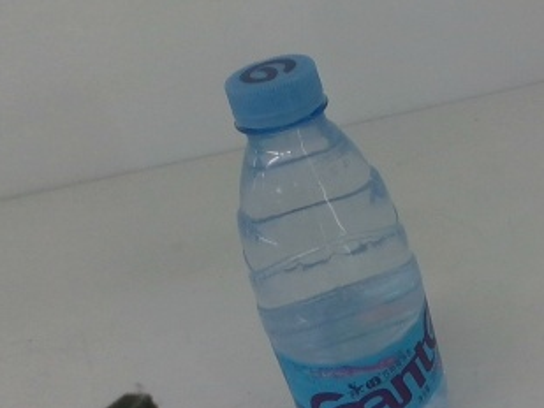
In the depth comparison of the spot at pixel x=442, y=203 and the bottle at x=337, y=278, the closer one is the bottle at x=337, y=278.
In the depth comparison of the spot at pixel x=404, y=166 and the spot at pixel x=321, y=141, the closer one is the spot at pixel x=321, y=141.
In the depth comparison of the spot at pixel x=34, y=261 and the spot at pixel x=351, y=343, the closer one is the spot at pixel x=351, y=343.
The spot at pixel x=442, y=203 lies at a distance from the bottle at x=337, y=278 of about 23.1cm.
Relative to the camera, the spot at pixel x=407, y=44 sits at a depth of 61.0cm.
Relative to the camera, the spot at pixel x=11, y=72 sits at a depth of 64.7cm.
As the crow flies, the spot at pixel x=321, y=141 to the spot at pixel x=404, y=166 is 29.5cm.
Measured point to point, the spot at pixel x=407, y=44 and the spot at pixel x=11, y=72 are 30.6cm apart.
